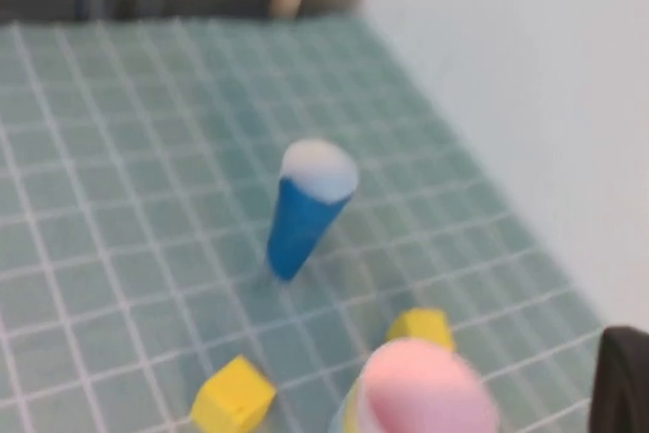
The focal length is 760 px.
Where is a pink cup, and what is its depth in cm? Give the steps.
Location: (419, 407)
Edges: (351, 400), (490, 400)
Size in pixels = 490 - 351 = 139 px
Real size ≈ 8.3 cm
Depth = focal length * real size / size in pixels = 760 * 8.3 / 139 = 45.4 cm
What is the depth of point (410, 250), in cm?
70.6
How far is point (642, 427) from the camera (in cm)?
8.4
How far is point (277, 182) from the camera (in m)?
0.711
